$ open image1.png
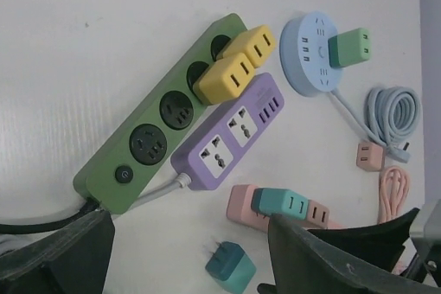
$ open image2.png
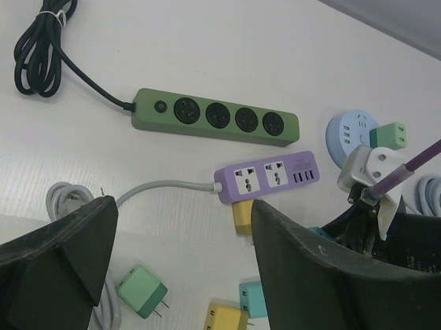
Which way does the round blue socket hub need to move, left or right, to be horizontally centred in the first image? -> Left.
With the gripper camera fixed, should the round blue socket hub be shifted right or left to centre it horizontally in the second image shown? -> Left.
